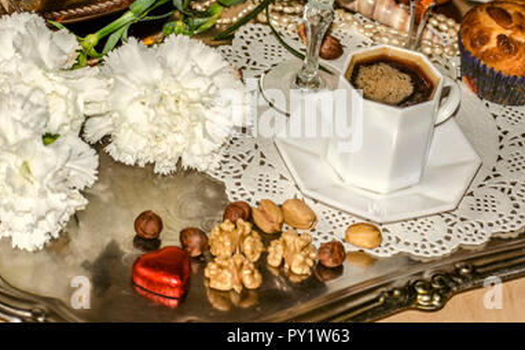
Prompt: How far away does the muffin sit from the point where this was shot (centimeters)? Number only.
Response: 83.2

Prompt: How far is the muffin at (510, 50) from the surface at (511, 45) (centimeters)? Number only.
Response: 0.4

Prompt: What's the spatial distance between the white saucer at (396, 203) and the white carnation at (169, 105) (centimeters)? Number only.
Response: 15.4

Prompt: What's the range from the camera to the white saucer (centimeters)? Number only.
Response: 73.4

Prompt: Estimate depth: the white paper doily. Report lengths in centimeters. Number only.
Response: 72.6

